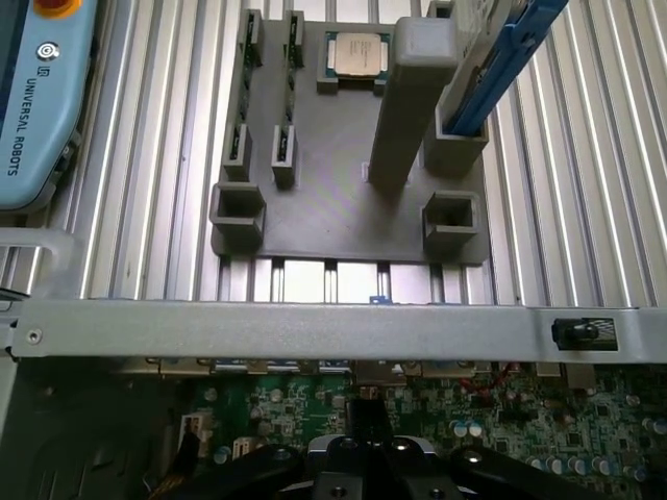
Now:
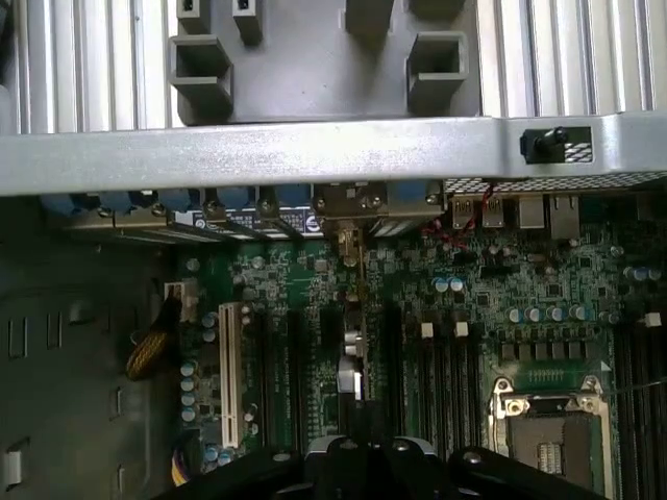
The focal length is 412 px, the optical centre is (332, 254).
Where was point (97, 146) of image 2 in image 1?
[172, 315]
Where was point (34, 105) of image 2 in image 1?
[79, 229]
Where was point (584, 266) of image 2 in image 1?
[601, 414]
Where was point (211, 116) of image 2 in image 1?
[241, 248]
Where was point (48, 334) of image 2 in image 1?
[72, 483]
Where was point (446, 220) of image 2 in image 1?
hidden
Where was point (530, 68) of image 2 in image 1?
[533, 220]
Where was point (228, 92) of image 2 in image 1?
[260, 228]
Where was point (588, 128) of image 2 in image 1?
[611, 319]
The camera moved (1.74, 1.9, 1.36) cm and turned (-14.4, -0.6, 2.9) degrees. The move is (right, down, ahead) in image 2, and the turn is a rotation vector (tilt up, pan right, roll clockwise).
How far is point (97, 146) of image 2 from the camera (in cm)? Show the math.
Match in image 1: (172, 315)
Lens distortion: small
With the camera's turn undone = (172, 315) rotated by (14.4, 0.6, -2.9) degrees = (179, 219)
Parallax in x = 179 - 97 = 82 px
Pixels from centre = 179 - 332 = -153 px
Depth = (focal length · move right - pixels from centre · move ahead) / parallax = (412 · 1.74 - (-153) · 1.36) / 82 = (716.88 - (-208.08)) / 82 = 924.96 / 82 = 11.3 cm
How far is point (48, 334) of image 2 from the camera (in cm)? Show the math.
Match in image 1: (72, 483)
Lens distortion: small
With the camera's turn undone = (72, 483) rotated by (14.4, 0.6, -2.9) degrees = (112, 372)
Parallax in x = 112 - 48 = 64 px
Pixels from centre = 112 - 332 = -220 px
Depth = (focal length · move right - pixels from centre · move ahead) / parallax = (412 · 1.74 - (-220) · 1.36) / 64 = (716.88 - (-299.2)) / 64 = 1016.08 / 64 = 15.9 cm
